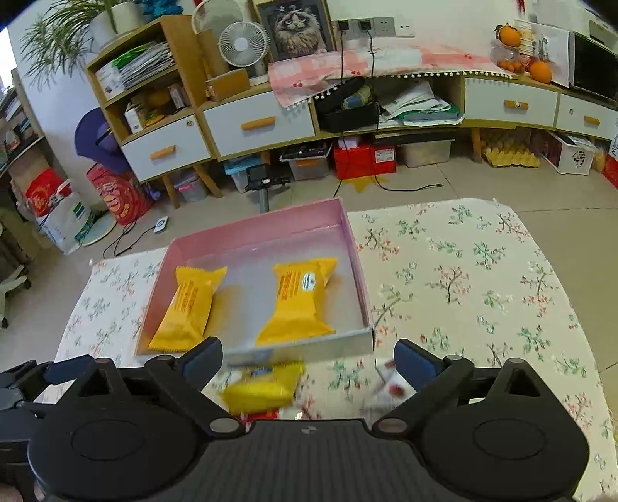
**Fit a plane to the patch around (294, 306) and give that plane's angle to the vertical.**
about 86 degrees

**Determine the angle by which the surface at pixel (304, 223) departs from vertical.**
about 6 degrees

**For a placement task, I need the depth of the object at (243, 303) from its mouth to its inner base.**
about 1.8 inches

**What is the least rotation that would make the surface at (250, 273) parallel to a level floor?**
about 2 degrees

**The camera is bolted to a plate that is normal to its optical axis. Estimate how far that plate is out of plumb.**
about 43 degrees

